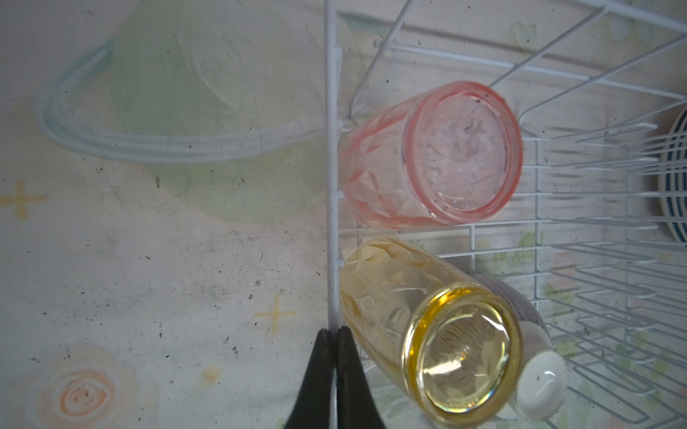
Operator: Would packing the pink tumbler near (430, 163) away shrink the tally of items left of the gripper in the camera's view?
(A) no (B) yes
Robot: A
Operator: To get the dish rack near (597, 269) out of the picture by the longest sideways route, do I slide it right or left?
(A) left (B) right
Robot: A
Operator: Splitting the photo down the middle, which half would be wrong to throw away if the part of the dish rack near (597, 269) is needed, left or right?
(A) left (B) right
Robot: B
